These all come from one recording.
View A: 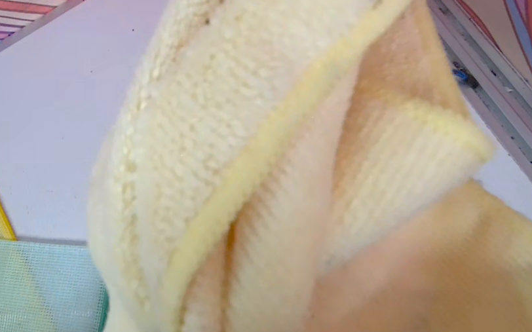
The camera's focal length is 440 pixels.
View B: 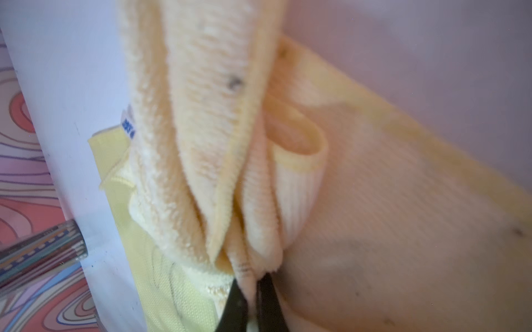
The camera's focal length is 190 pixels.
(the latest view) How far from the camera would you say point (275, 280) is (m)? I'd say 0.100 meters.
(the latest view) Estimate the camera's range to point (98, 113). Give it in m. Roughly 0.190 meters from the viewpoint.
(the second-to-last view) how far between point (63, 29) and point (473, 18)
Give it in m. My estimate is 0.528 meters.
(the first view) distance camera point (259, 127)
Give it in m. Somewhere near 0.076 meters.
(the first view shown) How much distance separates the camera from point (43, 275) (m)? About 0.487 meters from the camera.
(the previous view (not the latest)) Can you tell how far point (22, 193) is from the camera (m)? Roughly 0.521 meters.
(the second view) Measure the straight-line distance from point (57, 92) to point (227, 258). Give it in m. Just about 0.340 meters.
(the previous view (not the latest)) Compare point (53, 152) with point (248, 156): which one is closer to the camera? That would be point (248, 156).
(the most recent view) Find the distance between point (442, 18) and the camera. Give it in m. About 0.046 meters from the camera.
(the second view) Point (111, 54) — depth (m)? About 0.147 meters.
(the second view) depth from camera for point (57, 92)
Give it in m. That's 0.254 meters.
